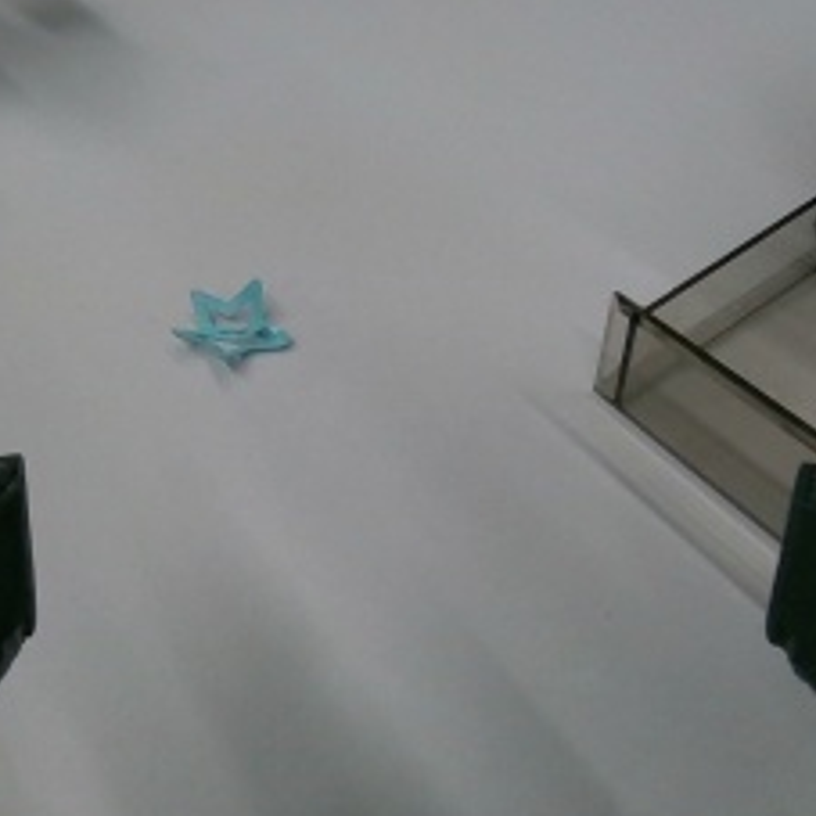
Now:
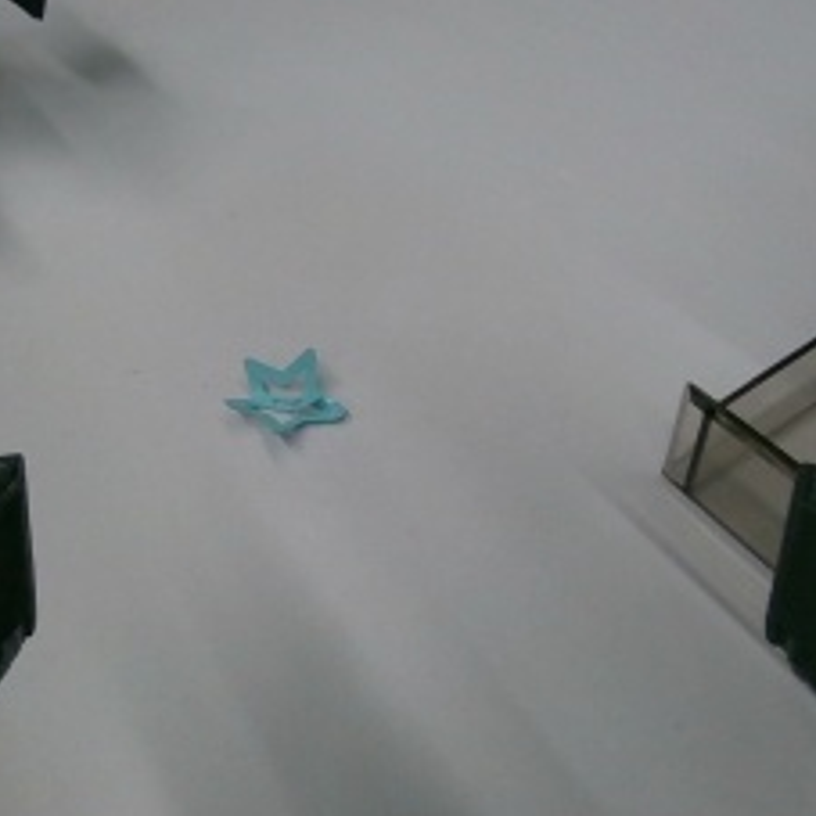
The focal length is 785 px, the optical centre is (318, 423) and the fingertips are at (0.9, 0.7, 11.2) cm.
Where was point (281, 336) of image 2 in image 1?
[228, 270]
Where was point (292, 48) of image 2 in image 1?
[249, 1]
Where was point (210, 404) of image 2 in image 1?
[157, 335]
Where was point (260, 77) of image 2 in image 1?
[217, 27]
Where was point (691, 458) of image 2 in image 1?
[619, 371]
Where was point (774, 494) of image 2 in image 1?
[704, 408]
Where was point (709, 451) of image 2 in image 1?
[636, 364]
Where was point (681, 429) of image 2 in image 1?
[609, 345]
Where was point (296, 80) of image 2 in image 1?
[251, 31]
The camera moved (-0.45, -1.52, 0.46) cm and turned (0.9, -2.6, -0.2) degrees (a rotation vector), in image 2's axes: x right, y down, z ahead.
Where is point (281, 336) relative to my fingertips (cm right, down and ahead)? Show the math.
Match in image 1: (228, 270)
Lens distortion: small
With the camera's turn undone = (228, 270) rotated by (-0.9, 2.6, 0.2) degrees = (265, 283)
Disparity in y = 283 - 336 = -53 px
Pixels from centre = 283 - 423 = -140 px
Depth = (focal length × move down - pixels from centre × move ahead) / disparity = (785 × (-1.52) - (-140) × 0.46) / (-53) = (-1193.2 - (-64.4)) / (-53) = -1128.8 / (-53) = 21.3 cm
Right of the camera = (x - centre x) × depth / focal length = (281 - 318) × 21.3 / 785 = -1.0 cm
Down from the camera = (y - centre y) × depth / focal length = (336 - 423) × 21.3 / 785 = -2.4 cm
From the fingertips = (right, down, depth) - fingertips = (-1.0, -2.4, 21.3) - (0.9, 0.7, 11.2) = (-1.9, -3.1, 10.1) cm
Between the fingers? no
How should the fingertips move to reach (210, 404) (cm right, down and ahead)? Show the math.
Match in image 1: (157, 335)
Lens distortion: small
With the camera's turn undone = (157, 335) rotated by (-0.9, 2.6, 0.2) degrees = (194, 348)
Disparity in y = 348 - 404 = -56 px
Pixels from centre = 348 - 423 = -75 px
Depth = (focal length × move down - pixels from centre × move ahead) / disparity = (785 × (-1.52) - (-75) × 0.46) / (-56) = (-1193.2 - (-34.5)) / (-56) = -1158.7 / (-56) = 20.7 cm
Right of the camera = (x - centre x) × depth / focal length = (210 - 318) × 20.7 / 785 = -2.8 cm
Down from the camera = (y - centre y) × depth / focal length = (404 - 423) × 20.7 / 785 = -0.5 cm
From the fingertips = (right, down, depth) - fingertips = (-2.8, -0.5, 20.7) - (0.9, 0.7, 11.2) = (-3.7, -1.2, 9.5) cm
Between the fingers? no
